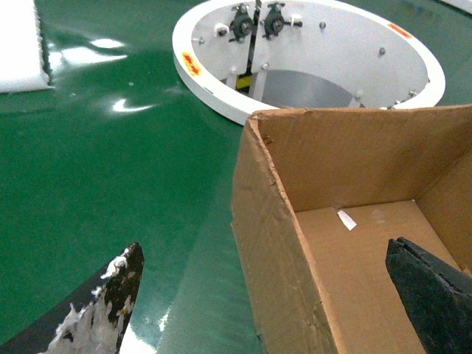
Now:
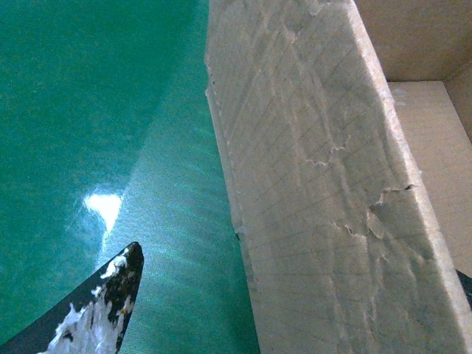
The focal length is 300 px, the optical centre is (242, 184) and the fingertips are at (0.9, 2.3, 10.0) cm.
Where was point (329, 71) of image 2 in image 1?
[291, 244]
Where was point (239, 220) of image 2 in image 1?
[259, 324]
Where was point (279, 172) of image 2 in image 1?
[277, 291]
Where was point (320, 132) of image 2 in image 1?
[292, 272]
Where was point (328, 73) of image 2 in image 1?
[291, 245]
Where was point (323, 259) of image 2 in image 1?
[302, 342]
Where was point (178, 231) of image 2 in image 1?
[213, 334]
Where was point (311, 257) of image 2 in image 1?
[297, 343]
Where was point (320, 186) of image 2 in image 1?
[295, 300]
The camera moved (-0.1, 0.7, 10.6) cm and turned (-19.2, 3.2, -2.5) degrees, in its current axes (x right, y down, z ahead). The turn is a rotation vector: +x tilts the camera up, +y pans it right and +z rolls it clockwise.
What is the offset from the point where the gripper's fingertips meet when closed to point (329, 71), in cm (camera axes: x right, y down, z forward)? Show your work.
In image 1: (291, 244)
Lens distortion: small
Without the rotation = (291, 244) rotated by (19.2, -3.2, 2.5) degrees = (273, 144)
Disparity in y = 144 - 71 = 73 px
Pixels from centre = 144 - 184 = -40 px
Depth = (focal length * move down - pixels from centre * move ahead) / disparity = (300 * 0.7 - (-40) * 10.6) / 73 = (210 - (-424)) / 73 = 634 / 73 = 8.7 cm
Right of the camera = (x - centre x) * depth / focal length = (329 - 242) * 8.7 / 300 = 2.5 cm
Down from the camera = (y - centre y) * depth / focal length = (71 - 184) * 8.7 / 300 = -3.3 cm
From the fingertips = (right, down, depth) - fingertips = (2.5, -3.3, 8.7) - (0.9, 2.3, 10.0) = (1.6, -5.6, -1.3) cm
Between the fingers? no
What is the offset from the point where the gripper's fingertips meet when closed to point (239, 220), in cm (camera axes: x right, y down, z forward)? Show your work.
In image 1: (259, 324)
Lens distortion: small
Without the rotation = (259, 324) rotated by (19.2, -3.2, 2.5) degrees = (238, 215)
Disparity in y = 215 - 220 = -5 px, too small to triangulate
Depth ≈ 26.1 cm
Right of the camera = (x - centre x) * depth / focal length = (239 - 242) * 26.1 / 300 = -0.3 cm
Down from the camera = (y - centre y) * depth / focal length = (220 - 184) * 26.1 / 300 = 3.1 cm
From the fingertips = (right, down, depth) - fingertips = (-0.3, 3.1, 26.1) - (0.9, 2.3, 10.0) = (-1.2, 0.8, 16.1) cm
Between the fingers? no
